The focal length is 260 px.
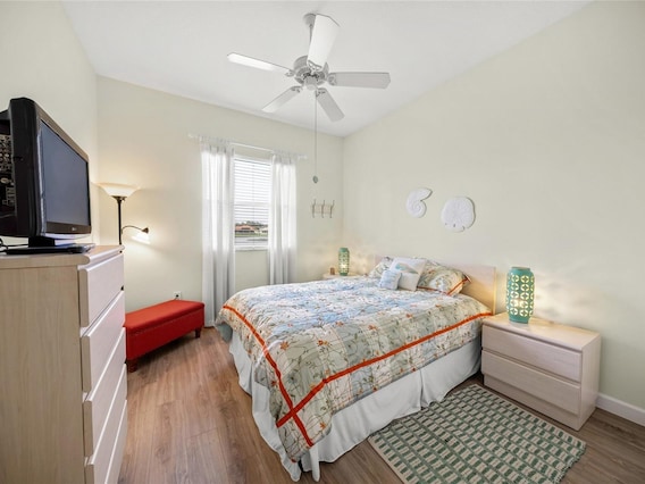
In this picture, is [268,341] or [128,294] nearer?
[268,341]

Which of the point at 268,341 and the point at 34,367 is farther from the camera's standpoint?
the point at 268,341

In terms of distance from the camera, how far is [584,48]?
195 cm

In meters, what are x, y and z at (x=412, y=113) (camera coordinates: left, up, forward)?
(-1.19, 1.69, 3.36)

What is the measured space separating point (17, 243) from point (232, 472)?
1.71 m

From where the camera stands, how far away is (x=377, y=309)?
209cm

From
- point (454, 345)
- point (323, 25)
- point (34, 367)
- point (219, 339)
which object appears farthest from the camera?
point (219, 339)

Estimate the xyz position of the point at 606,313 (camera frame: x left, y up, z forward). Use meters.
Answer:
(-2.12, -0.53, 1.88)

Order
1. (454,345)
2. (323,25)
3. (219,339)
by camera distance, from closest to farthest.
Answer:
1. (323,25)
2. (454,345)
3. (219,339)

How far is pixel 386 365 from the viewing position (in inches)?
67.1

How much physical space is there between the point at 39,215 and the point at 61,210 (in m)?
0.27

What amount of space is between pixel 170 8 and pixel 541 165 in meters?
3.27

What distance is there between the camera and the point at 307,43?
7.59 feet

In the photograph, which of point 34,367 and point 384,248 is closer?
point 34,367

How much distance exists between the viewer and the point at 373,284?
3033 millimetres

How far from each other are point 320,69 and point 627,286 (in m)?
2.76

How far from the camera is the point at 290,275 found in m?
4.06

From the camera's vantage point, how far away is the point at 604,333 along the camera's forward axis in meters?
1.89

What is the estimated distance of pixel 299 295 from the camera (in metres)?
2.48

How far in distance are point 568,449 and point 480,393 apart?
58 centimetres

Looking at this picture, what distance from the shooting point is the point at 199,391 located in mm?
2110

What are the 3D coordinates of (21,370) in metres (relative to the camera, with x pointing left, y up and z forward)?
(0.92, -0.40, 0.81)

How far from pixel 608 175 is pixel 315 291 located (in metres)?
2.54
